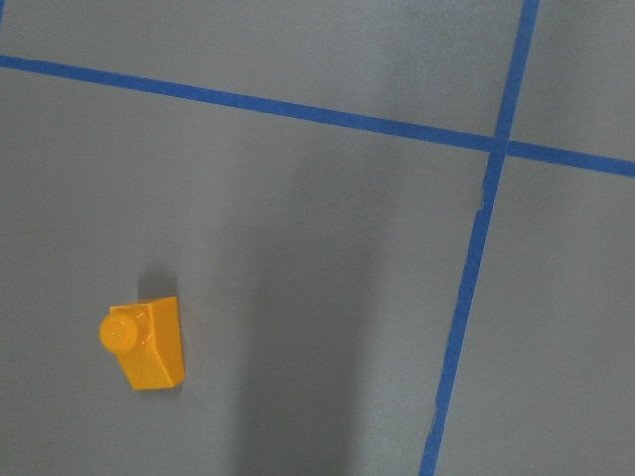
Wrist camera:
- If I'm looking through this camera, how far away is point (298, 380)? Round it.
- I'd estimate 0.33 meters.
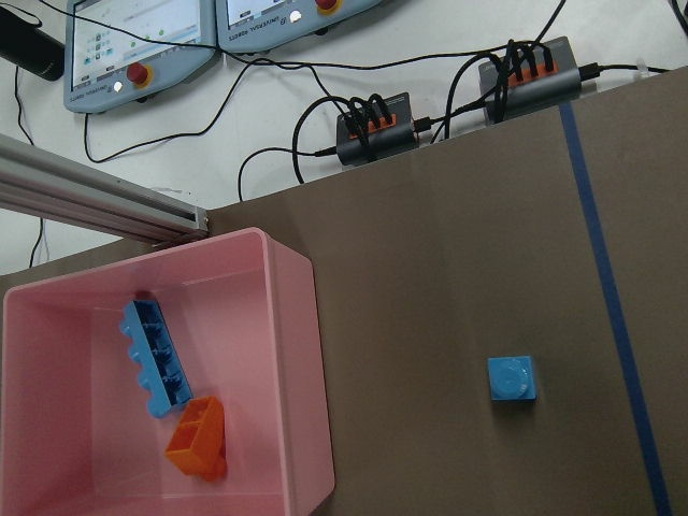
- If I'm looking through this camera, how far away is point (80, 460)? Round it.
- I'd estimate 0.55 meters.
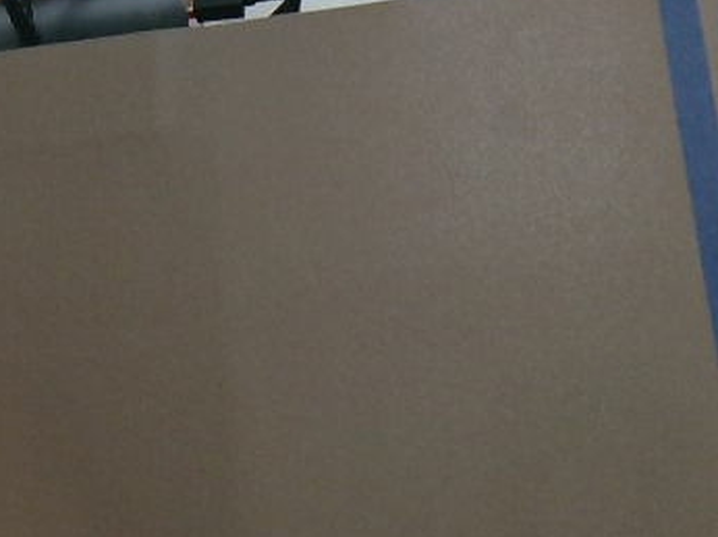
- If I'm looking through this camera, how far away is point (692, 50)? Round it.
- I'd estimate 0.25 meters.
